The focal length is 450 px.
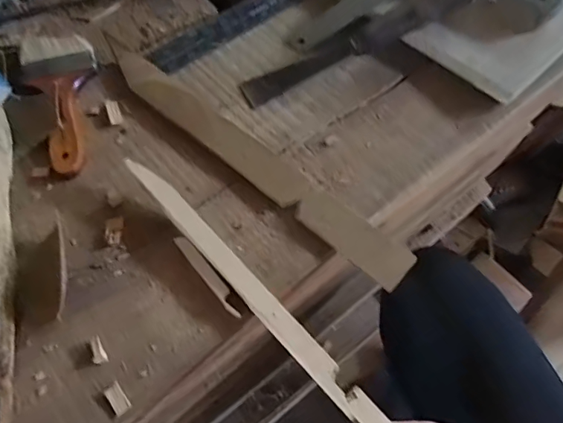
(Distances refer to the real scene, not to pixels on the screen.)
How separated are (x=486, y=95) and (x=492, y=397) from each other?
0.930 feet

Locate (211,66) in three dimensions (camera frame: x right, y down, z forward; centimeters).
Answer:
(-7.3, -15.1, 46.9)

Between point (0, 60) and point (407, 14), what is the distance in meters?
0.415

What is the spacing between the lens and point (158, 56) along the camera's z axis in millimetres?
475

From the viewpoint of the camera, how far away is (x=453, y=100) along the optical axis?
0.445 m

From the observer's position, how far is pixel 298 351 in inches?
12.90

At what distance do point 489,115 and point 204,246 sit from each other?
0.304 m

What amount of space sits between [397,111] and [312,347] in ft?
0.806

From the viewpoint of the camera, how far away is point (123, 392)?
0.315 m

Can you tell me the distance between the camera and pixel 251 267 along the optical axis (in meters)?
0.364

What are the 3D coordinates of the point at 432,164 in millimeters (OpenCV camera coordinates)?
(140, -44, 414)

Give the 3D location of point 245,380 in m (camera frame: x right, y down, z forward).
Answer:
(-0.045, 0.210, 0.556)

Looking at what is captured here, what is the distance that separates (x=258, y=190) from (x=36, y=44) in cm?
29.4

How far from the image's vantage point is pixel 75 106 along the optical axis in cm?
43.3

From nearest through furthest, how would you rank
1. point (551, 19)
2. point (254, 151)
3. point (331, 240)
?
1. point (331, 240)
2. point (254, 151)
3. point (551, 19)

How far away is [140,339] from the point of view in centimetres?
33.4

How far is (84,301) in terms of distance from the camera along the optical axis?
1.125 ft

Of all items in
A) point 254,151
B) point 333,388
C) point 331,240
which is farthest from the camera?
point 254,151

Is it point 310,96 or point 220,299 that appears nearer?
point 220,299

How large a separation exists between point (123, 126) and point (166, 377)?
0.777 ft

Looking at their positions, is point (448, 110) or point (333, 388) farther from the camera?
point (448, 110)

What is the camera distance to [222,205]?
1.274ft

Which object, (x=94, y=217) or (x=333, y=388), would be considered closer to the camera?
(x=333, y=388)
